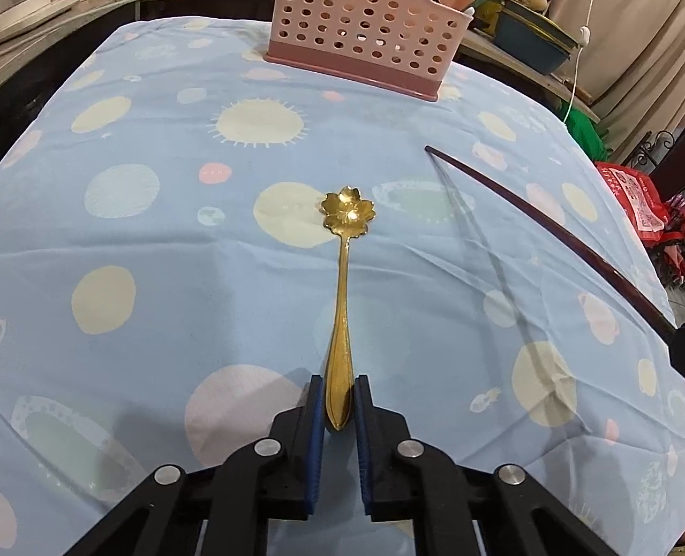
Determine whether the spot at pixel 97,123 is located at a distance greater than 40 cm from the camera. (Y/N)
N

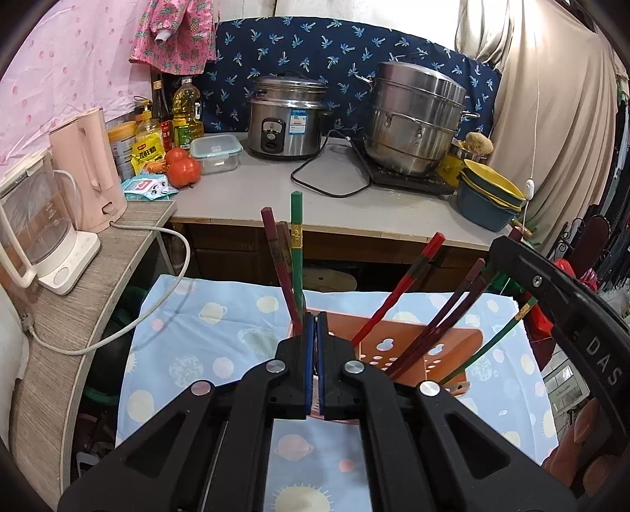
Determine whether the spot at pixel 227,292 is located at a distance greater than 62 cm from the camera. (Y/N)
N

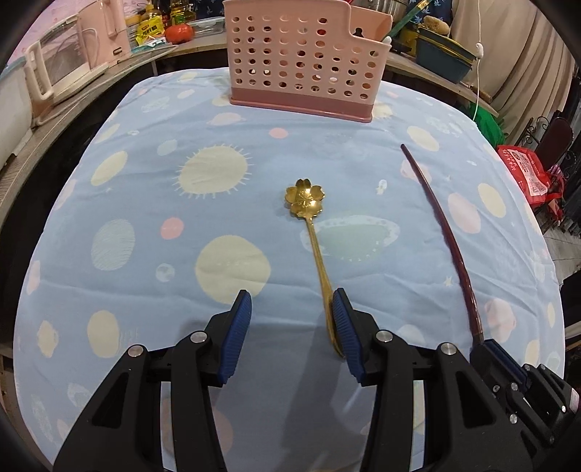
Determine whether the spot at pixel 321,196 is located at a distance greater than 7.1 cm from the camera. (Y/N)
Y

